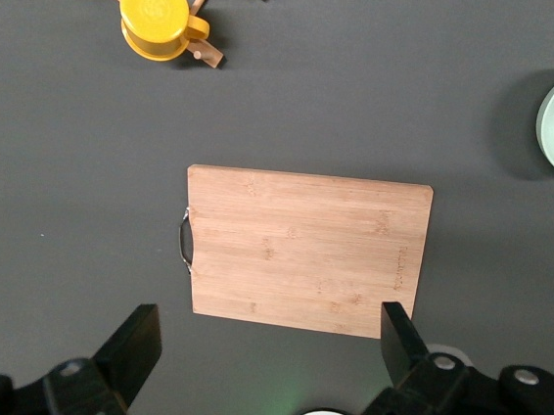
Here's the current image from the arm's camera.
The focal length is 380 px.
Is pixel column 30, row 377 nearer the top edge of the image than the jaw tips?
No.
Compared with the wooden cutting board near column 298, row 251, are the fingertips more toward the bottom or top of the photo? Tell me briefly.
The fingertips are nearer the bottom of the photo than the wooden cutting board near column 298, row 251.
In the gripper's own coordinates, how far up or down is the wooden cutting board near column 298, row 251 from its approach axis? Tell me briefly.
It's 65 millimeters down.
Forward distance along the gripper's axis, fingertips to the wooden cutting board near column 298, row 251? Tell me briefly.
Around 368 millimeters forward.
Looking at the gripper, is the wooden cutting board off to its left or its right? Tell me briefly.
From what I can see, right.
